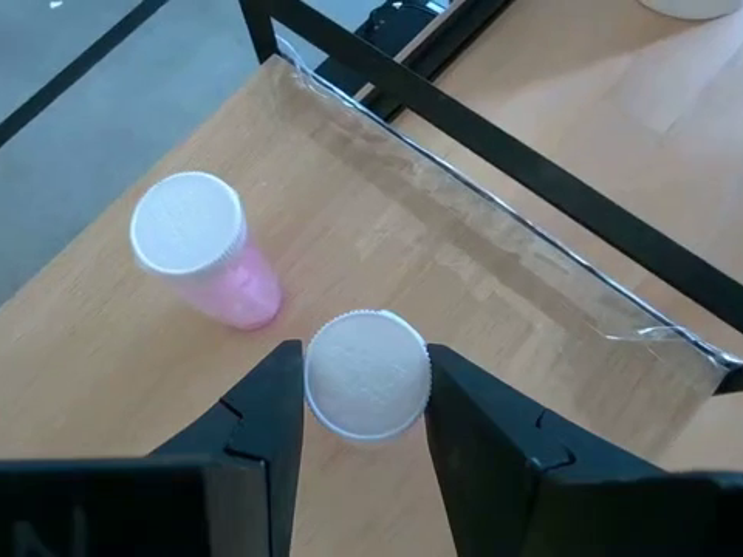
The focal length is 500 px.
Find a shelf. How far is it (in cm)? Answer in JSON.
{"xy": [59, 379], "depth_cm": 17.2}
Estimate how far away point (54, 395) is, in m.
0.17
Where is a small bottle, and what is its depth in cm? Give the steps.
Location: (366, 372)
Opposite edges: (367, 310), (367, 441)
Size in the image = 441 − 310 = 131 px
Real size ≈ 2.6 cm
Distance = focal length × real size ÷ size in the image = 500 × 2.6 ÷ 131 = 9.9 cm
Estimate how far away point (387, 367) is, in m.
0.10
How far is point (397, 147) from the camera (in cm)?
18.7
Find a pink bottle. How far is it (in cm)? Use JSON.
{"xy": [200, 251], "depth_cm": 11.5}
